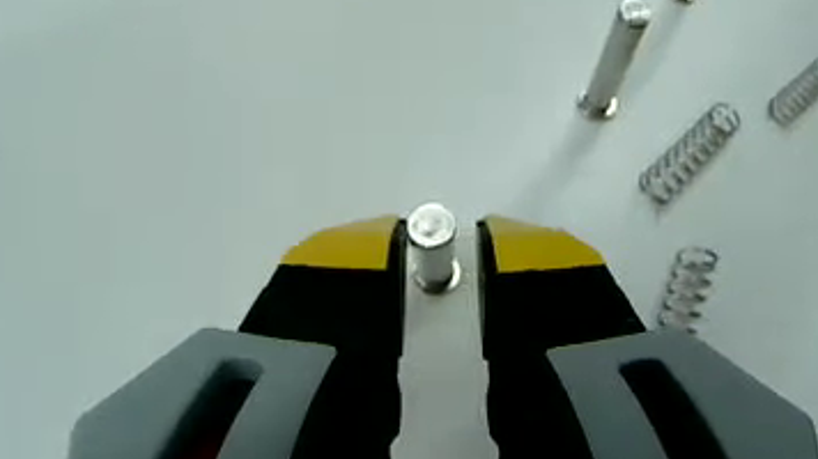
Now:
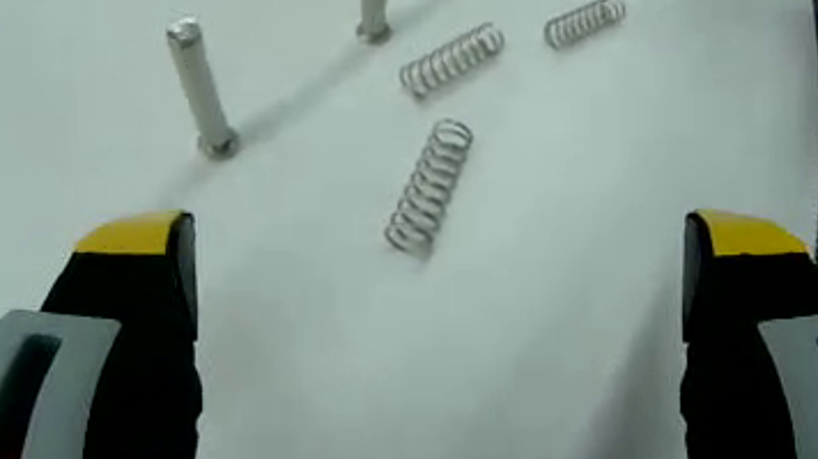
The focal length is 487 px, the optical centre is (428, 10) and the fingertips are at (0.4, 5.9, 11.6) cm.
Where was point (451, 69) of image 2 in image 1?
[691, 165]
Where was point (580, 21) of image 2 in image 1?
[803, 92]
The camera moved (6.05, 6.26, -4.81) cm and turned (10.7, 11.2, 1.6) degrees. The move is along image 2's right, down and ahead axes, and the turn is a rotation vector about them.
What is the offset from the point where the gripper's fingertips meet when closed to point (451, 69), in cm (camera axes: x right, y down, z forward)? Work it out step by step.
Match in image 1: (691, 165)
Lens distortion: too large to triangulate
Depth: about 22.2 cm
Right of the camera = (x - centre x) * depth / focal length = (451 - 428) * 22.2 / 487 = 1.0 cm
Down from the camera = (y - centre y) * depth / focal length = (69 - 10) * 22.2 / 487 = 2.7 cm
From the fingertips = (right, down, depth) - fingertips = (1.0, 2.7, 22.2) - (0.4, 5.9, 11.6) = (0.6, -3.2, 10.6) cm
If I closed now, would that point be between the fingertips? no
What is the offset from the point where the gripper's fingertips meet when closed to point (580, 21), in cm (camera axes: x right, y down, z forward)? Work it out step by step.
Match in image 1: (803, 92)
Lens distortion: too large to triangulate
Depth: about 24.6 cm
Right of the camera: about 7.9 cm
Down from the camera: about 0.6 cm
From the fingertips = (right, down, depth) - fingertips = (7.9, 0.6, 24.6) - (0.4, 5.9, 11.6) = (7.5, -5.3, 13.0) cm
If I closed now, would that point be between the fingertips? no
